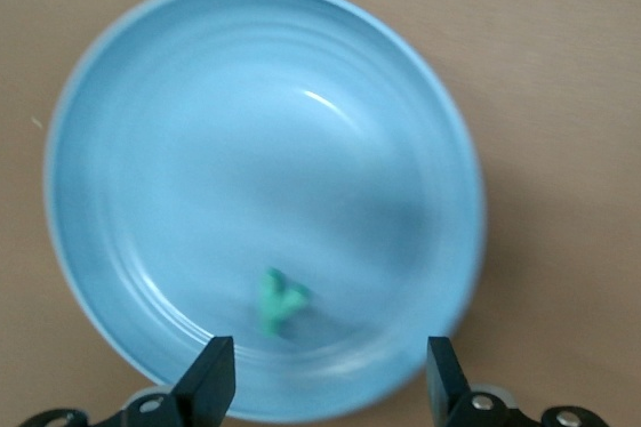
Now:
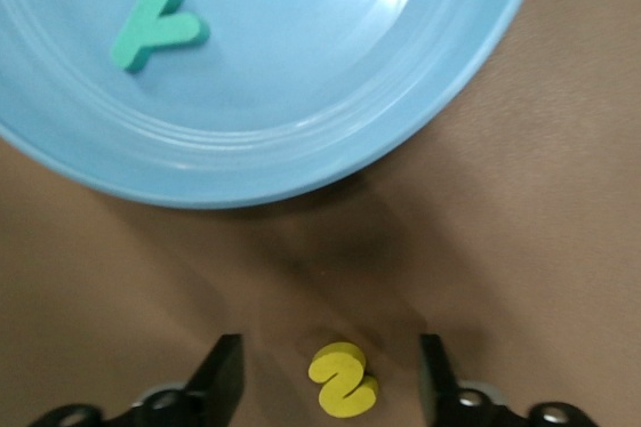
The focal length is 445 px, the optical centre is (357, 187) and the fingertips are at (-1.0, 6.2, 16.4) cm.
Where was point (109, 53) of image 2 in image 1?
[255, 328]
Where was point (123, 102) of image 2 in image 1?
[279, 352]
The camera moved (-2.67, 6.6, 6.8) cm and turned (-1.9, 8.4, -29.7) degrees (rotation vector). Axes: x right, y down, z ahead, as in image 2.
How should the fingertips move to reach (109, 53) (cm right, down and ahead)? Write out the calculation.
Match in image 1: (255, 328)
Lens distortion: small
Without the rotation = (255, 328) rotated by (1.9, -8.4, 29.7) degrees = (131, 231)
Disparity in y = 231 − 53 = 178 px
Pixels from centre = 231 − 187 = 44 px
Depth = (focal length × move down − pixels from centre × move ahead) ÷ disparity = (445 × 6.6 − 44 × 6.8) ÷ 178 = (2937 − 299.2) ÷ 178 = 2637.8 ÷ 178 = 14.8 cm
Right of the camera ≈ -8.4 cm
Down from the camera ≈ -4.5 cm
From the fingertips = (right, down, depth) − fingertips = (-8.4, -4.5, 14.8) − (-1.0, 6.2, 16.4) = (-7.4, -10.7, -1.6) cm
Would closing now pinch that exact spot? no
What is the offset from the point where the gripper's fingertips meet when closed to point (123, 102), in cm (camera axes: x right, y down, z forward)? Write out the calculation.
Match in image 1: (279, 352)
Lens distortion: small
Without the rotation = (279, 352) rotated by (1.9, -8.4, 29.7) degrees = (141, 264)
Disparity in y = 264 − 102 = 162 px
Pixels from centre = 264 − 187 = 77 px
Depth = (focal length × move down − pixels from centre × move ahead) ÷ disparity = (445 × 6.6 − 77 × 6.8) ÷ 162 = (2937 − 523.6) ÷ 162 = 2413.4 ÷ 162 = 14.9 cm
Right of the camera = (x − centre x) × depth ÷ focal length = (123 − 357) × 14.9 ÷ 445 = -7.8 cm
Down from the camera = (y − centre y) × depth ÷ focal length = (102 − 187) × 14.9 ÷ 445 = -2.8 cm
From the fingertips = (right, down, depth) − fingertips = (-7.8, -2.8, 14.9) − (-1.0, 6.2, 16.4) = (-6.8, -9.0, -1.5) cm
Would closing now pinch that exact spot? no
